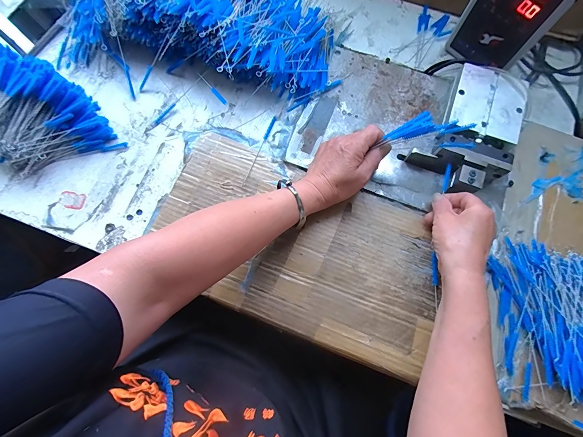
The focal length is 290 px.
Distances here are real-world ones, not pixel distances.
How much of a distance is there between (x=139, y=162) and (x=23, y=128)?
0.15 metres

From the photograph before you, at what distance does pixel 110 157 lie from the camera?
44.3 centimetres

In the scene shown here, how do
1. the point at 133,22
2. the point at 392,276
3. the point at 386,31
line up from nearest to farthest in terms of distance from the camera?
the point at 392,276, the point at 133,22, the point at 386,31

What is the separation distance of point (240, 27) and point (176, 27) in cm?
9.5

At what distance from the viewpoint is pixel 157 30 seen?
1.449 ft

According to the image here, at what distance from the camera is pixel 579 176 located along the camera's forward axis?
426 mm

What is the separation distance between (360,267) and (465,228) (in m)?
0.14

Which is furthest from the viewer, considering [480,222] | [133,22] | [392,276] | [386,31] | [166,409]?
[386,31]

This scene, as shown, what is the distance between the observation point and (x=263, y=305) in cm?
38.3

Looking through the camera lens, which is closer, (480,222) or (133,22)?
(480,222)

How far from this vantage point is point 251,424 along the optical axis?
252 millimetres

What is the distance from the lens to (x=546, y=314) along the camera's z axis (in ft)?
1.16

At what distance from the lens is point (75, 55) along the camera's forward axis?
47.7 cm

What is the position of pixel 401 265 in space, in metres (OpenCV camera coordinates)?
(0.150, 0.063, 0.397)

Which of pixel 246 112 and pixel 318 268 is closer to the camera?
pixel 318 268

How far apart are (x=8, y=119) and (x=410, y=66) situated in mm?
603

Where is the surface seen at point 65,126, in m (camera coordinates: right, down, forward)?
(-0.319, -0.130, 0.418)

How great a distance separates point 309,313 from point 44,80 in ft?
1.55

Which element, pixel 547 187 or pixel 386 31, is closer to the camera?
pixel 547 187

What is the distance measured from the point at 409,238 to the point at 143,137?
0.42 m

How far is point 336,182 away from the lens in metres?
0.37

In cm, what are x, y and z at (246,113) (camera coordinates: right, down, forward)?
(-7.2, -16.7, 46.5)

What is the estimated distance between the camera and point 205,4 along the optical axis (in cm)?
41.0
